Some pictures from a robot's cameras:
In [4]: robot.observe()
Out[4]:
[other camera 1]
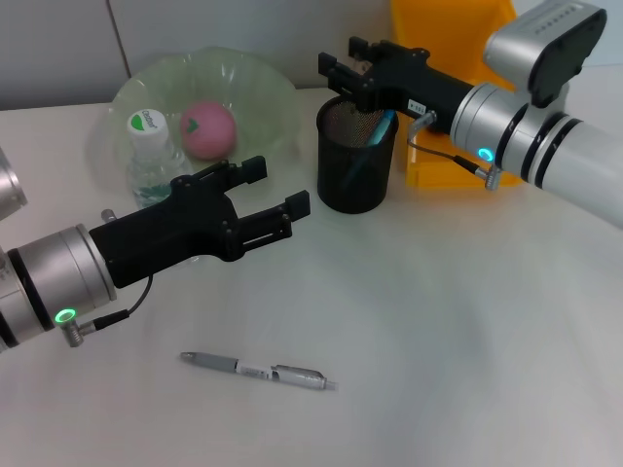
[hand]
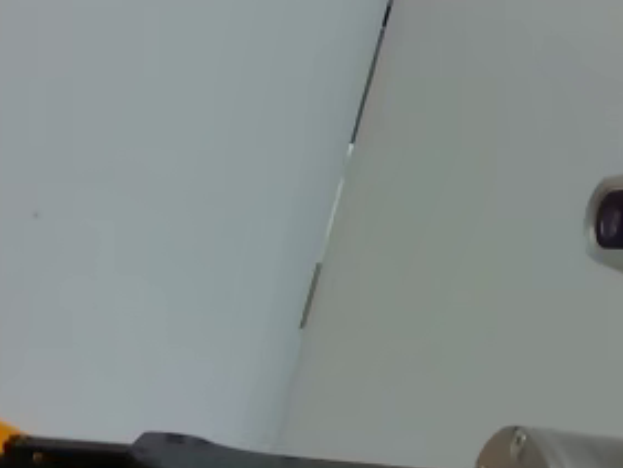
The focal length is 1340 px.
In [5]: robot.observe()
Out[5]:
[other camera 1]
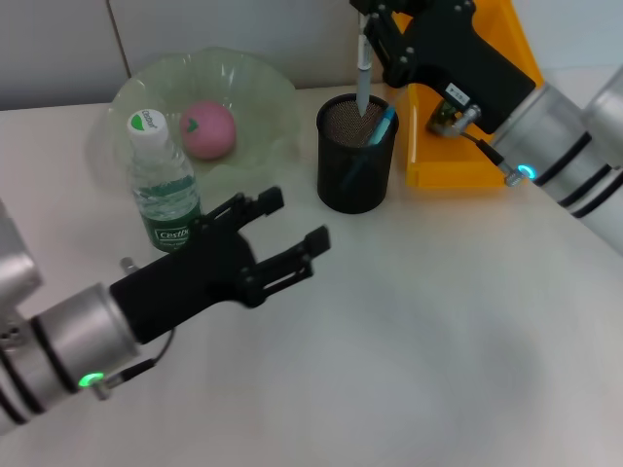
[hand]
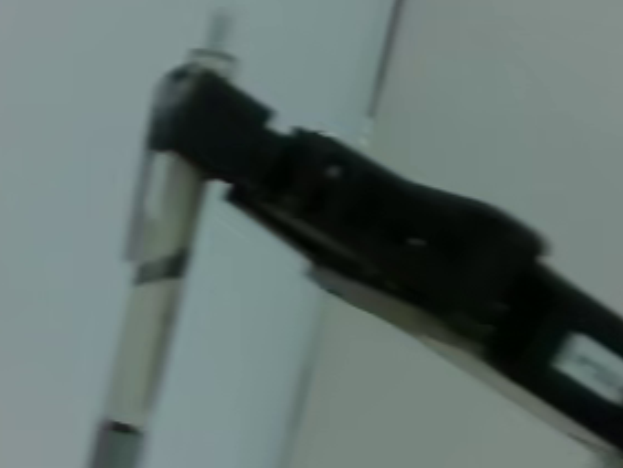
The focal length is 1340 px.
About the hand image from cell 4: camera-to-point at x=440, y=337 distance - 83.0 cm
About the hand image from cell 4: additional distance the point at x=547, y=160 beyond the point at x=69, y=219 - 20.6 cm
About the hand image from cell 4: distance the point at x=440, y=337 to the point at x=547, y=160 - 12.3 cm
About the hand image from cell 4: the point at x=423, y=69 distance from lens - 83.9 cm
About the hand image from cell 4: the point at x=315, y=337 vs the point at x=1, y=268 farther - The point at x=315, y=337
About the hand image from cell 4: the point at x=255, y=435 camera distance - 84.3 cm
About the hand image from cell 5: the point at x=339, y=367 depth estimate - 85.4 cm
